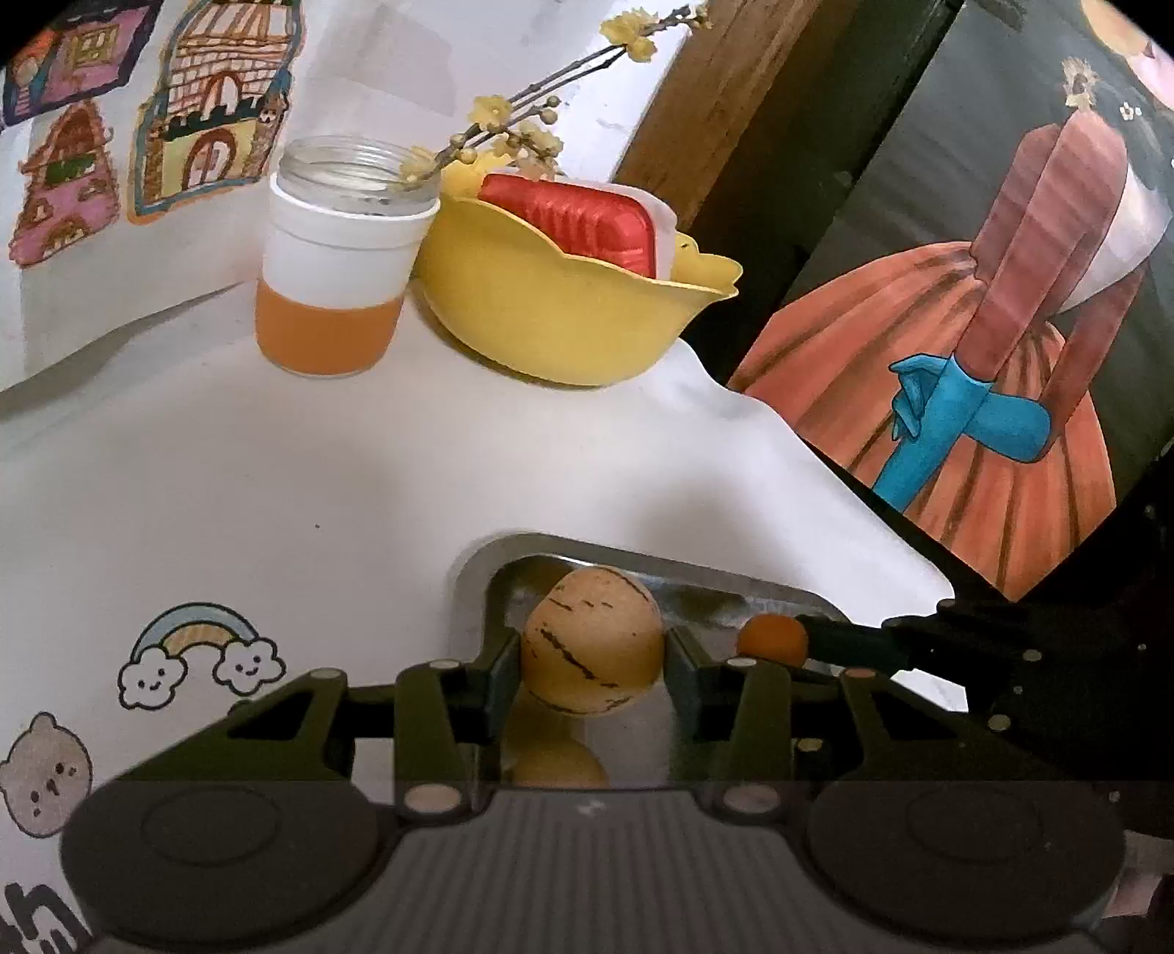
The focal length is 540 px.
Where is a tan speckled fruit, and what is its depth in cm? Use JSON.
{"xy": [593, 641], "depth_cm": 14.5}
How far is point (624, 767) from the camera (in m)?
0.18
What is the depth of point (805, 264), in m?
0.57
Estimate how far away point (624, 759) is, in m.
0.18
